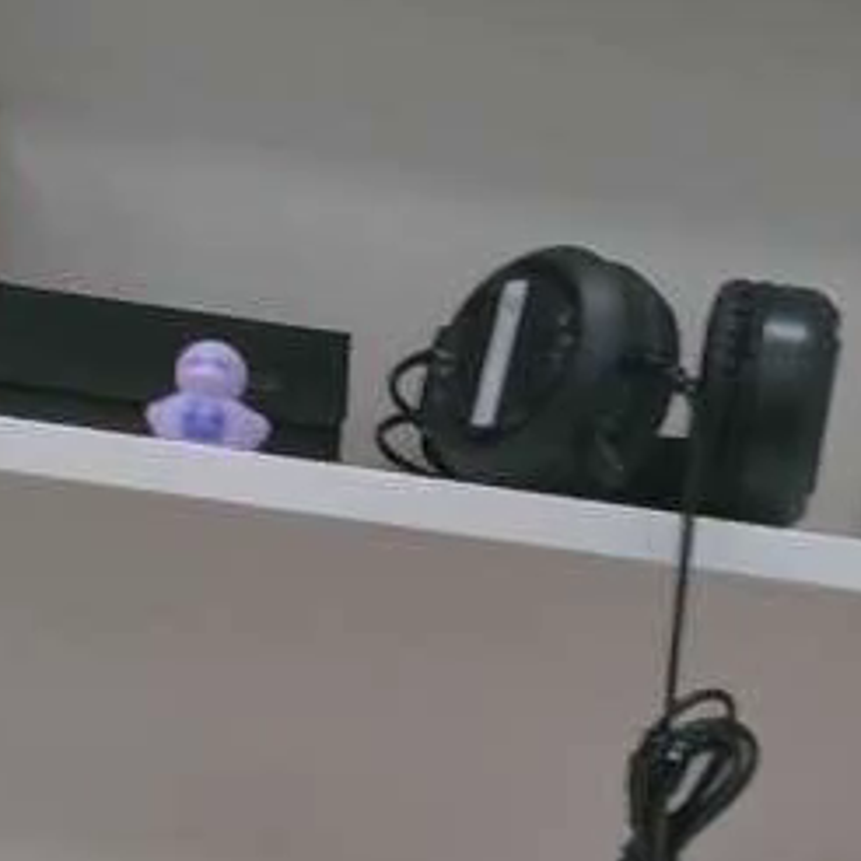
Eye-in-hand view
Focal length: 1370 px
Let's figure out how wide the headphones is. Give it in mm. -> About 84 millimeters
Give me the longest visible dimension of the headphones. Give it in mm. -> About 150 millimeters
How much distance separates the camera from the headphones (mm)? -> About 484 millimeters
